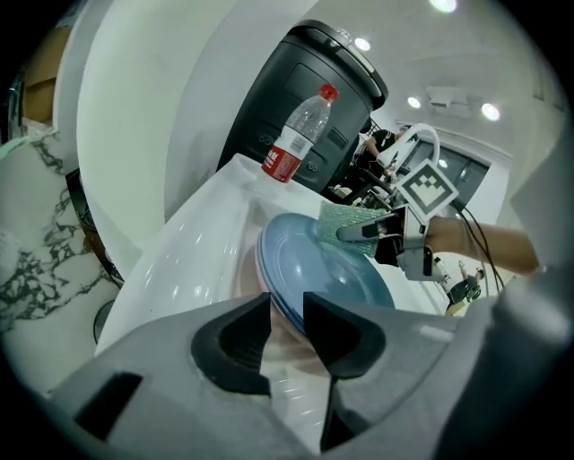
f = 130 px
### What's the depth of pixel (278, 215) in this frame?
21.3 cm

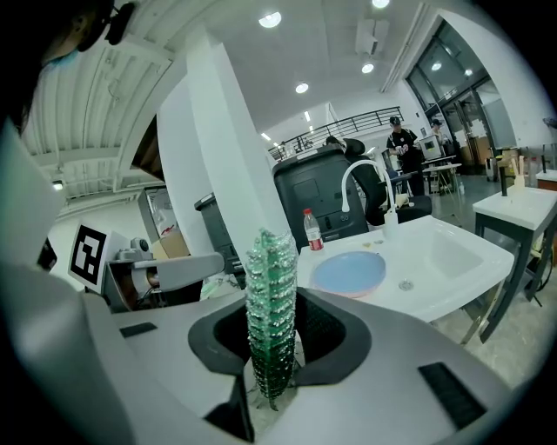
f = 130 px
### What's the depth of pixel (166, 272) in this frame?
9.8 cm

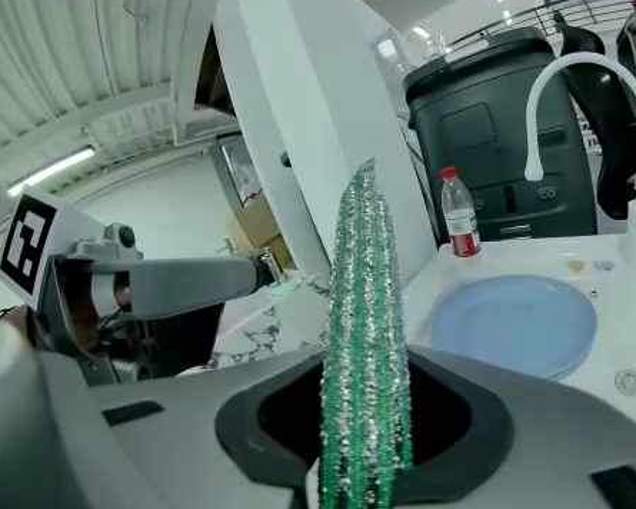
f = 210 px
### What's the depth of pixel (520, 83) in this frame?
31.8 cm

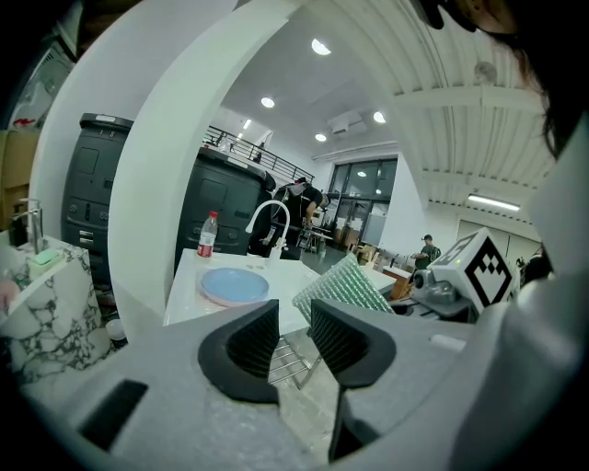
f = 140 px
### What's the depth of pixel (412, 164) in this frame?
199.5 cm

